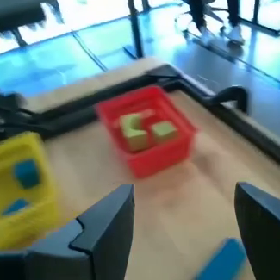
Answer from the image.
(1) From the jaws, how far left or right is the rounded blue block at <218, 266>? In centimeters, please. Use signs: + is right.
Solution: 4.5
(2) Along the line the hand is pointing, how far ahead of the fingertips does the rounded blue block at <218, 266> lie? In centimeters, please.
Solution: 12.1
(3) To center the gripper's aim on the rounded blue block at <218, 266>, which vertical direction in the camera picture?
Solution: down
